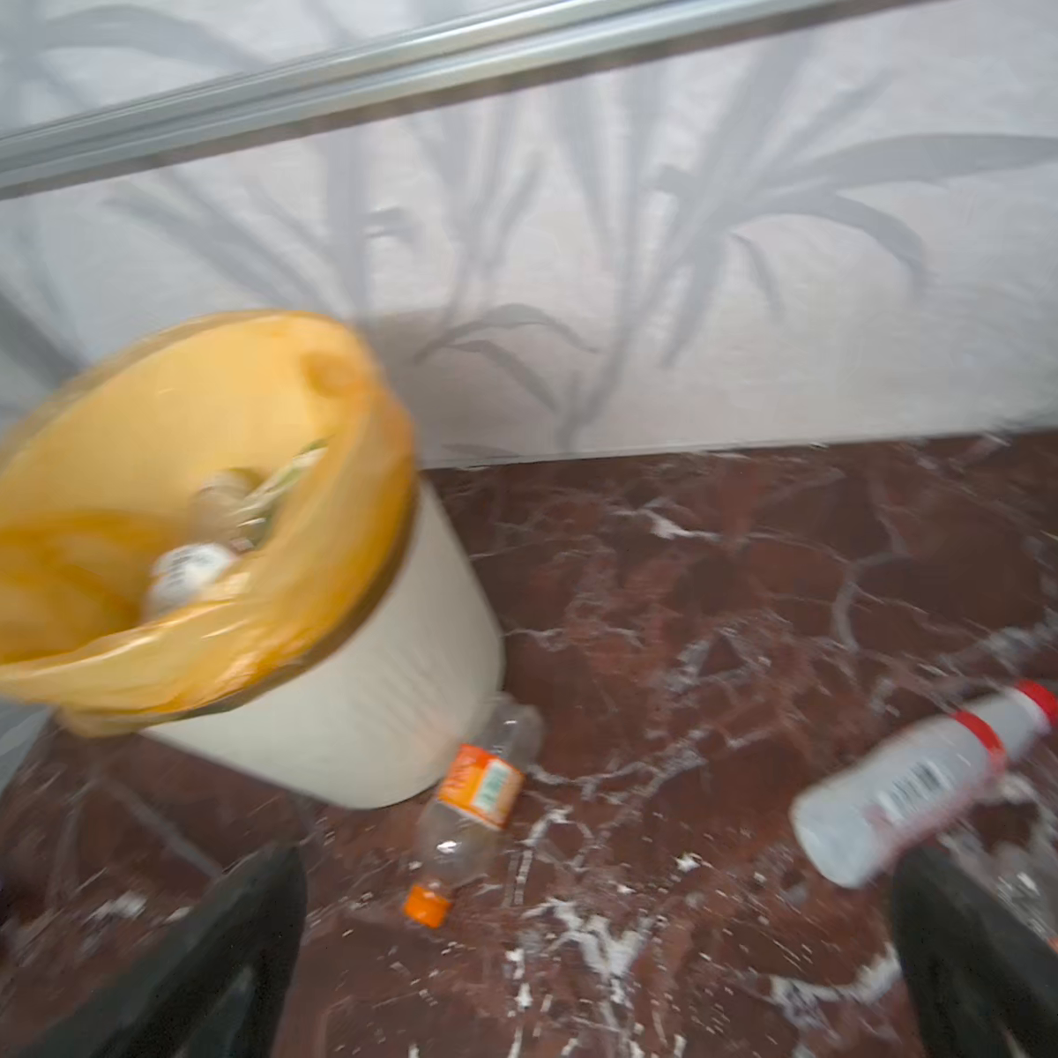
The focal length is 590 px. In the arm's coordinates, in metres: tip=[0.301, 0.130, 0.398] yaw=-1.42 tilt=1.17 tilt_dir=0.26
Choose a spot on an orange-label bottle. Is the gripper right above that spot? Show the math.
Orange-label bottle: pixel (483, 784)
Spot straight below the gripper: (728, 1019)
Offset right in the picture ≈ -0.163 m
Offset up in the picture ≈ 0.129 m
Picture right, in the arm's axes = (cos(yaw), sin(yaw)) = (cos(-1.42), sin(-1.42)) = (0.150, -0.989)
Picture up, in the arm's axes = (-sin(yaw), cos(yaw)) = (0.989, 0.150)
Move = offset right · picture right + offset up · picture up = -0.163 · (0.150, -0.989) + 0.129 · (0.989, 0.150) = (0.103, 0.181) m
Goal = tip + move = (0.301, 0.130) + (0.103, 0.181) = (0.404, 0.311) m
Length of the move = √(0.103² + 0.181²) = 0.208 m
Lined up (within 0.02 m)? 0.208 ≥ 0.02, so no
